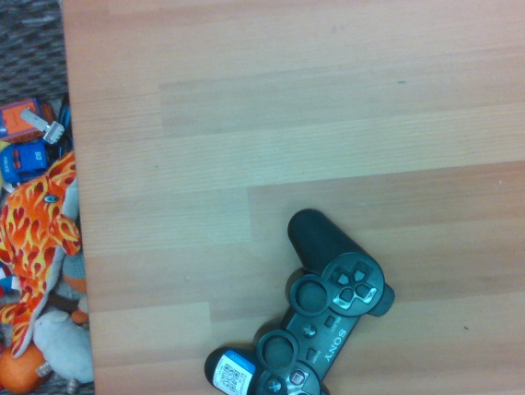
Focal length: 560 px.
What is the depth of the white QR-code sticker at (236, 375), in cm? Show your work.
Actual span ≈ 2.6 cm
Edge pixels: (226, 392), (245, 360)
Span in the image = √((245 - 226)² + (392 - 360)²) = 37 px
Distance from the camera = focal length × actual span / span in the image = 560 × 2.6 / 37 = 39.4 cm
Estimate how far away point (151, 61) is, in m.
0.42
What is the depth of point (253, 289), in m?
0.42
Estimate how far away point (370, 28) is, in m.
0.42
